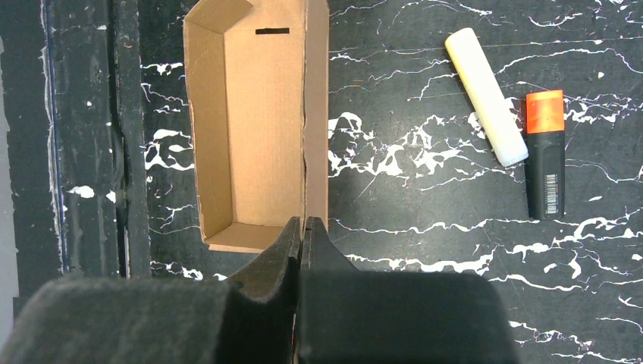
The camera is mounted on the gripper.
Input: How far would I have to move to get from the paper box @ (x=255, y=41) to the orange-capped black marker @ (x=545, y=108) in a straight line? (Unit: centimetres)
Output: About 24.4 centimetres apart.
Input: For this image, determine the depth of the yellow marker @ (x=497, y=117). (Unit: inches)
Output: 10.5 inches or so.
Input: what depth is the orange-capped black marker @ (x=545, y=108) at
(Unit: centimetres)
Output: About 26.0 centimetres.
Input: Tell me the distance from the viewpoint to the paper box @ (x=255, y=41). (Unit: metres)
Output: About 0.279 metres.
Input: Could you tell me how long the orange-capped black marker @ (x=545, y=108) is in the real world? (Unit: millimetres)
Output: About 104 millimetres.
